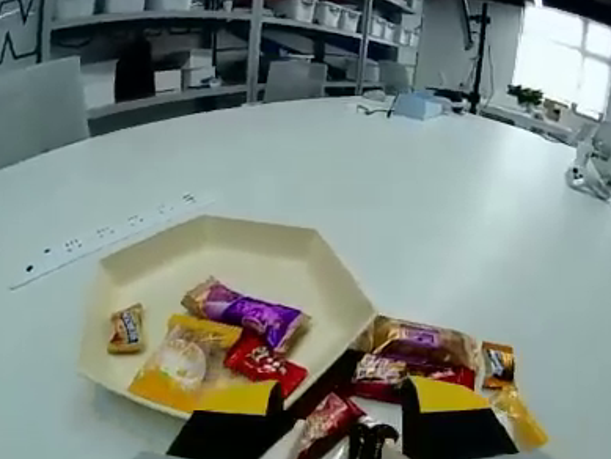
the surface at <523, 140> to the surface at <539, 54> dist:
174 inches
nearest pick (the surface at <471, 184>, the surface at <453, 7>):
The surface at <471, 184>
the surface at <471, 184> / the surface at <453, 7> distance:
208 inches
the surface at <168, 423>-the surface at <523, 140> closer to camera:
The surface at <168, 423>
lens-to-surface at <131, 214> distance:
15 inches
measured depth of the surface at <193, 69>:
83 inches
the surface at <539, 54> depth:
142 inches
